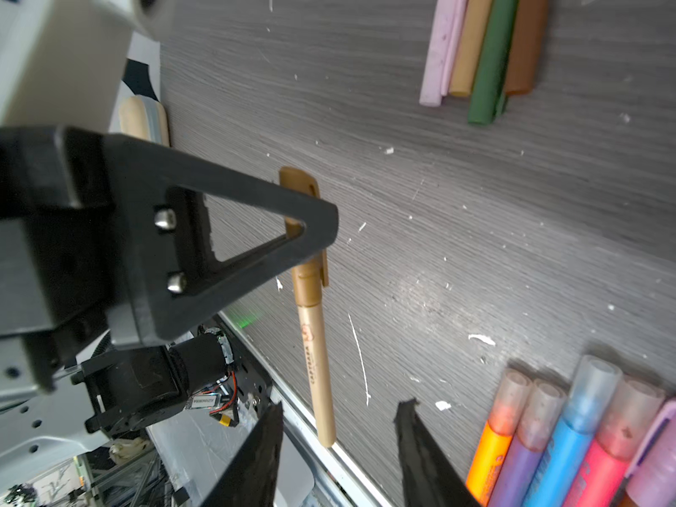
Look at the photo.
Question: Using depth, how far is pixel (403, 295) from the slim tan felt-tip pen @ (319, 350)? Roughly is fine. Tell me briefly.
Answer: Close to 0.10 metres.

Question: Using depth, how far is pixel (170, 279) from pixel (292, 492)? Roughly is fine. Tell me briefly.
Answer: Close to 0.29 metres.

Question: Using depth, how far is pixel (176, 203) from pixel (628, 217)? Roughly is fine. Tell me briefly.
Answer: Close to 0.20 metres.

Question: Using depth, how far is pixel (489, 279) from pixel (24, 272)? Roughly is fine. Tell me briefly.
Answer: Close to 0.20 metres.

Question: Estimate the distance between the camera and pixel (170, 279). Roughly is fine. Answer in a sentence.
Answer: That's 0.10 metres.

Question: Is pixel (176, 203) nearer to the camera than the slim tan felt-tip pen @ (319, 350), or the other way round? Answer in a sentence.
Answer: Pixel (176, 203) is closer to the camera.

